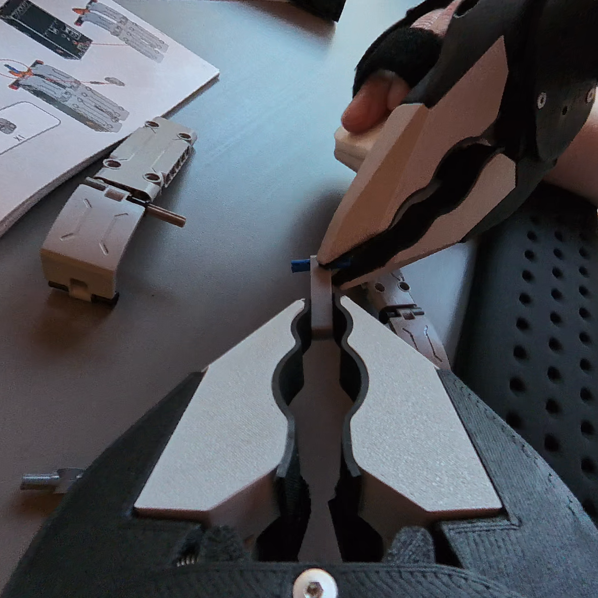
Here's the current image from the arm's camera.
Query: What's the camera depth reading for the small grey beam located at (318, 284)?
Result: 0.143 m
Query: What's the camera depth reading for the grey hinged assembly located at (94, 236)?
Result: 0.147 m
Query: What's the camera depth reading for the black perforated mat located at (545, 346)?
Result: 0.204 m
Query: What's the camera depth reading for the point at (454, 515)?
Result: 0.058 m
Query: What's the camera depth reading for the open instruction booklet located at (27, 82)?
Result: 0.201 m
